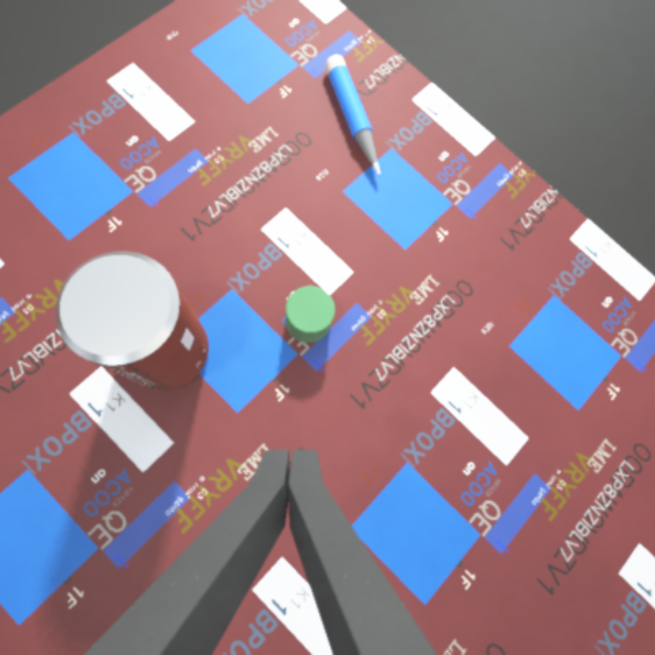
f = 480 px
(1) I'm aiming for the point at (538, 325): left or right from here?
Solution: Looks like right.
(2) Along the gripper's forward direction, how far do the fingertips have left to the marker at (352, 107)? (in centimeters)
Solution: Close to 34.2 cm.
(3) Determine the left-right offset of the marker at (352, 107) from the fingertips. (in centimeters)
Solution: About 3.5 cm right.
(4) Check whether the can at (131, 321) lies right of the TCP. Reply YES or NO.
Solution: NO.
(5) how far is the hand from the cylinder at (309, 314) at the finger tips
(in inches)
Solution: Looks like 9.1 in.
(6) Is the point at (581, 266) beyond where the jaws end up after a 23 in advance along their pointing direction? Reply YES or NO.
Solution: NO.
